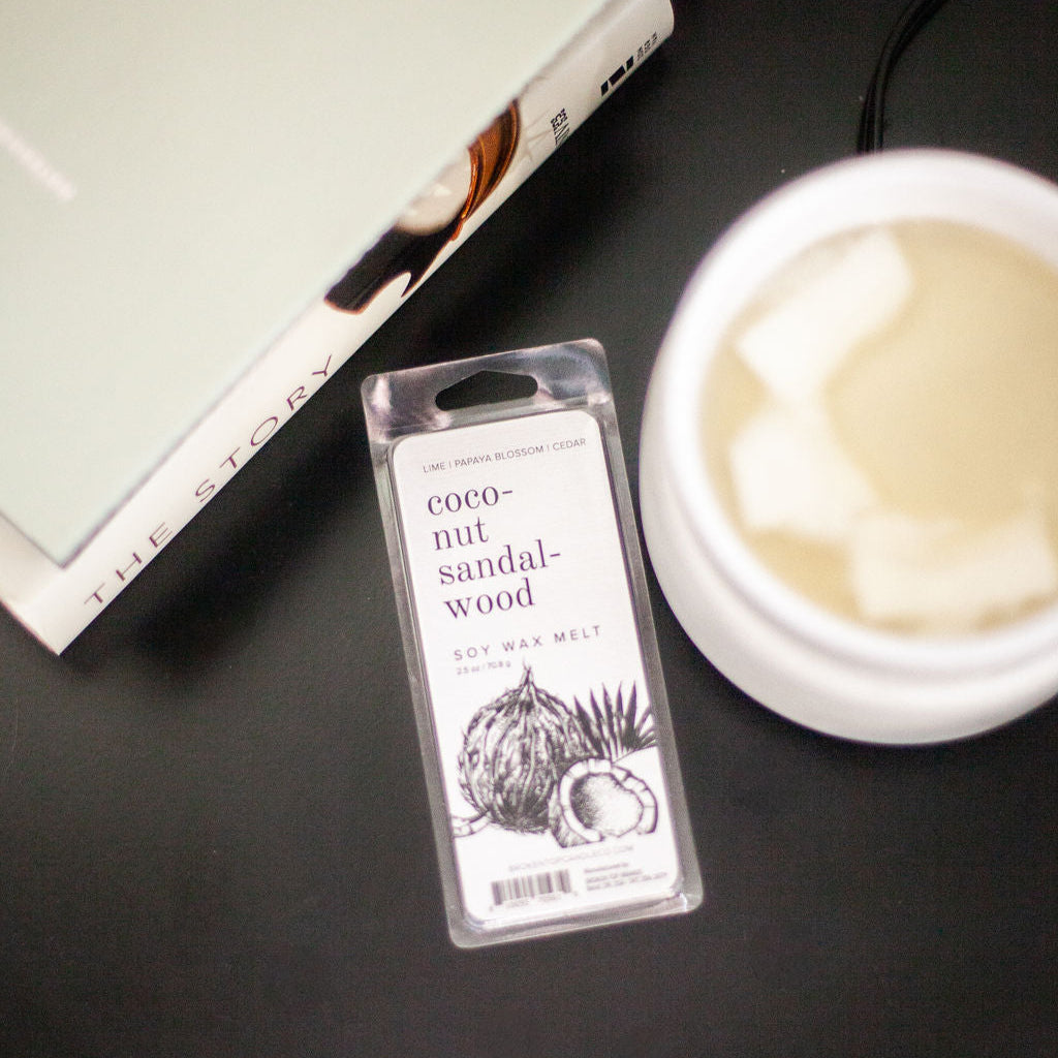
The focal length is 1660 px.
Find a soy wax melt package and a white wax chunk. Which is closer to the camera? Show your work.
Soy wax melt package: pixel (528, 646), depth ≈ 44.5 cm
White wax chunk: pixel (827, 315), depth ≈ 37.9 cm
Comparison: 37.9 < 44.5
Closer: white wax chunk
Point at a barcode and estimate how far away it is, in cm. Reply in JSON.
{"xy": [530, 887], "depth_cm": 44.3}
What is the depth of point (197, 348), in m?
0.374
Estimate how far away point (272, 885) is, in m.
0.449
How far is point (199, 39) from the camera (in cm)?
37.8
